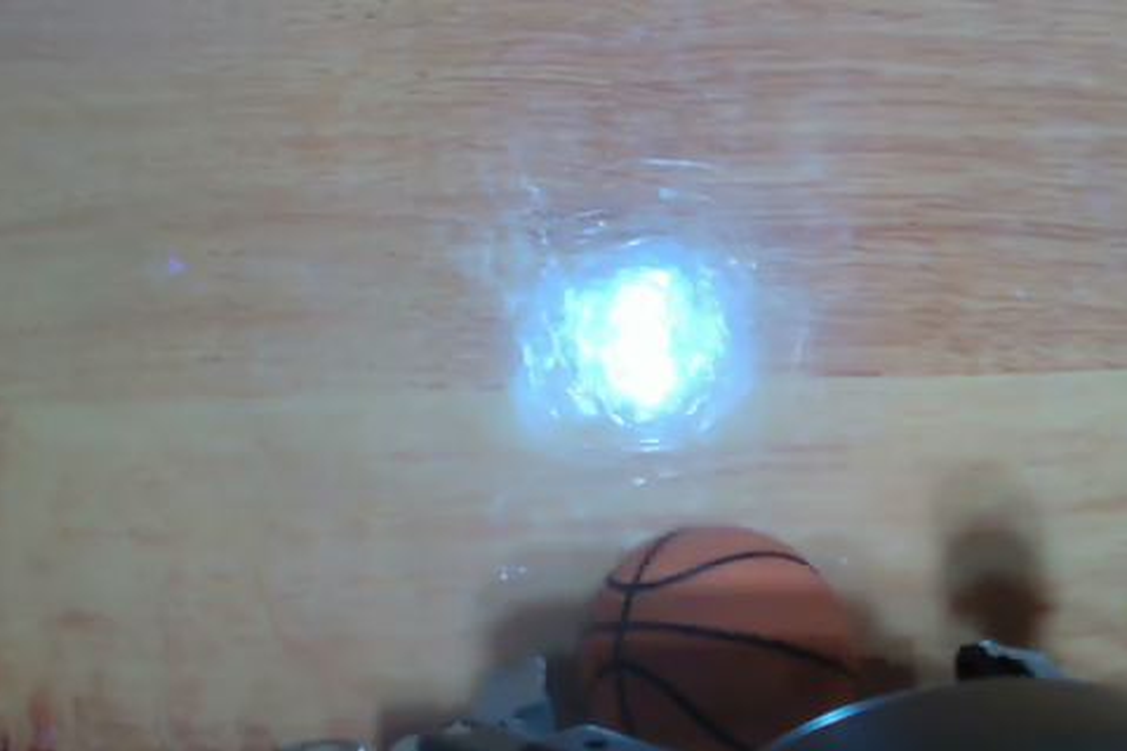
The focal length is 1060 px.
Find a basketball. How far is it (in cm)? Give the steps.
Position in the image: (721, 650)
Edge pixels: (582, 645), (855, 645)
Size in pixels = 855 - 582 = 273 px
Real size ≈ 5.7 cm
Depth = focal length × real size / size in pixels = 1060 × 5.7 / 273 = 22.1 cm
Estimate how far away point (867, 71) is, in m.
0.28
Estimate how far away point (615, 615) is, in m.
0.23
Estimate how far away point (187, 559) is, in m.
0.27
